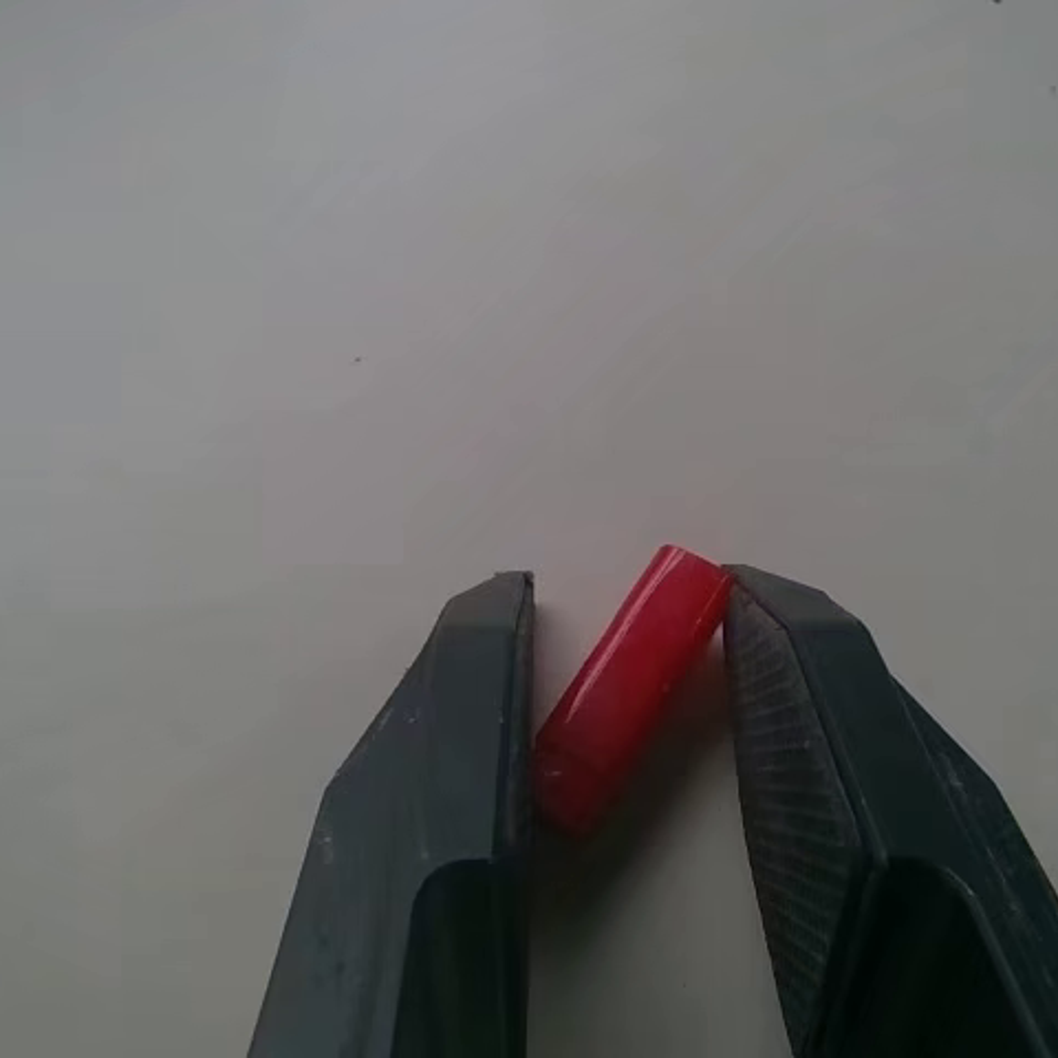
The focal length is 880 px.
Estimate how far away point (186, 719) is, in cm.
9.8
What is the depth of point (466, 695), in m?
0.071
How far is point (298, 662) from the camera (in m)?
0.102
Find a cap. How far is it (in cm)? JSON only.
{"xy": [631, 682], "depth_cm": 8.9}
